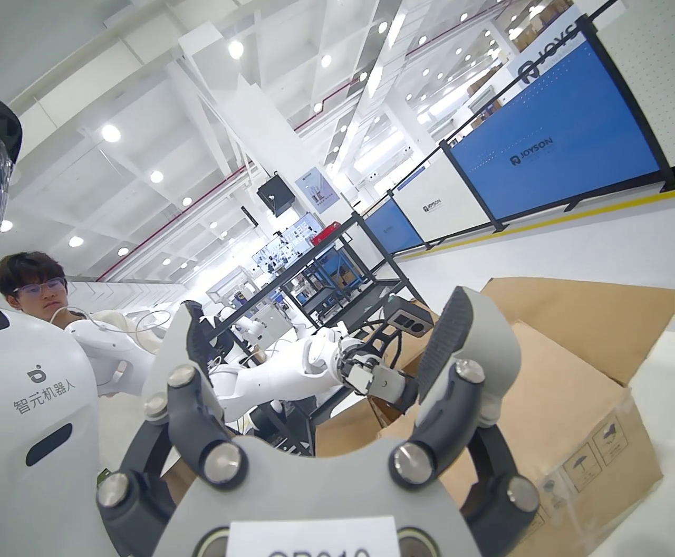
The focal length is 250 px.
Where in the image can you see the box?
[554,368]

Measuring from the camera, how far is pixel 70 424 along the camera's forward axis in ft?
0.96

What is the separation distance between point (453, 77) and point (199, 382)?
716.2 cm

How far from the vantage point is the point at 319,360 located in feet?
1.45

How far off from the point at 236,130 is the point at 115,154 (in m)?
1.82

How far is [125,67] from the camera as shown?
279.7 centimetres

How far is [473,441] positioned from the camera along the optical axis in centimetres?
7.9

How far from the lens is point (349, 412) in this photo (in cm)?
49.1

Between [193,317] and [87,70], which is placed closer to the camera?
[193,317]

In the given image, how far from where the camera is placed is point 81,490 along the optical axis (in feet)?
0.96

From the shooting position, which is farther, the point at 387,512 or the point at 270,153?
the point at 270,153

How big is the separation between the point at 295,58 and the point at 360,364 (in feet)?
18.00

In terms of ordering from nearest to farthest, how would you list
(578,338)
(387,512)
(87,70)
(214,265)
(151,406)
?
(387,512) < (151,406) < (578,338) < (87,70) < (214,265)

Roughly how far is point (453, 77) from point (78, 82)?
6.46 meters

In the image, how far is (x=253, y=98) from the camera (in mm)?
3556

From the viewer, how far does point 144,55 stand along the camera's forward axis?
2837mm

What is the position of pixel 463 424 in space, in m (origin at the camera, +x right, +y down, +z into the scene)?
(0.033, 0.037, 0.064)

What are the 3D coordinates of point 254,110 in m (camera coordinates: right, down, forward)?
(-1.150, -2.420, 3.555)
